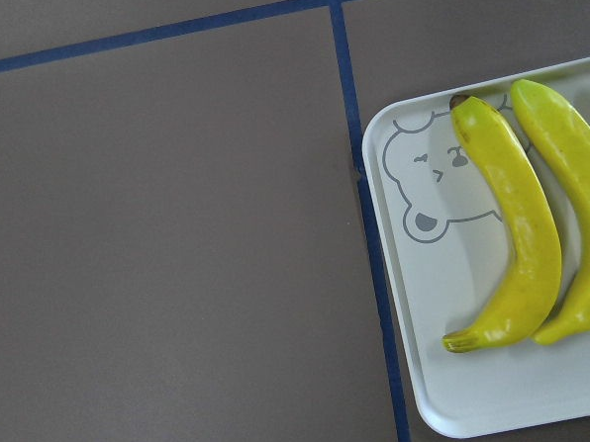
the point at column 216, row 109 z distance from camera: 36 cm.
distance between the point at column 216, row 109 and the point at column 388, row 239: 17 cm.
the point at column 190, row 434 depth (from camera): 39 cm.
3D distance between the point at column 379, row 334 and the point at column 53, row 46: 35 cm.
